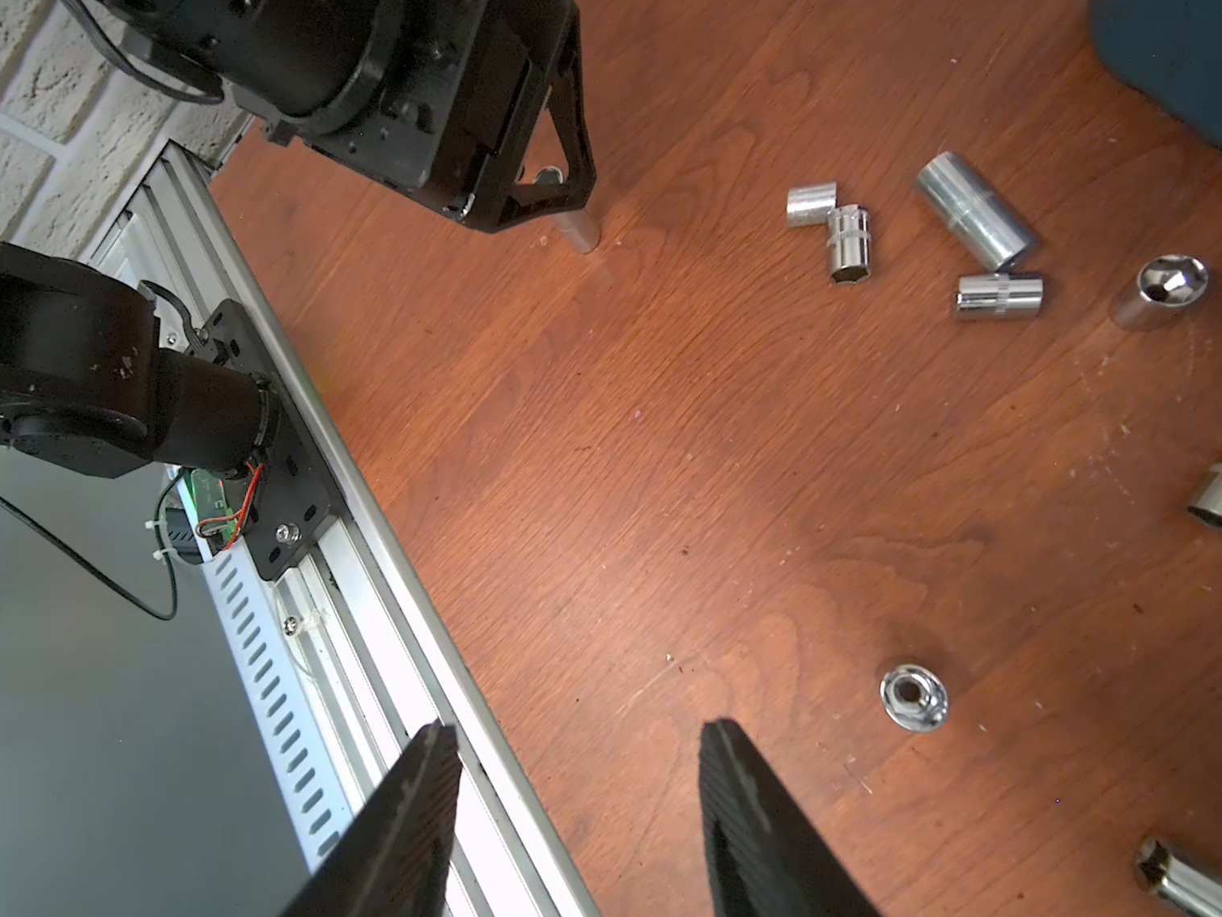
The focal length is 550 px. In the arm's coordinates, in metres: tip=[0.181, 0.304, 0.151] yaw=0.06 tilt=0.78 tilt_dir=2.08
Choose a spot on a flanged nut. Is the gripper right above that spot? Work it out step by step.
Flanged nut: at (917, 705)
Going straight down, the gripper lands at: (726, 658)
Offset right in the image ≈ 0.065 m
Offset up in the image ≈ -0.009 m
Image right, in the arm's axes = (cos(yaw), sin(yaw)) = (cos(0.06), sin(0.06)) = (0.998, 0.060)
Image up, in the arm's axes = (-sin(yaw), cos(yaw)) = (-0.060, 0.998)
Move = offset right · image right + offset up · image up = 0.065 · (0.998, 0.060) + (-0.009) · (-0.060, 0.998) = (0.065, -0.005) m
Goal = tip + move = (0.181, 0.304) + (0.065, -0.005) = (0.246, 0.299) m
Distance to move = √(0.065² + (-0.005)²) = 0.065 m
Lined up (within 0.02 m)? 0.065 ≥ 0.02, so no
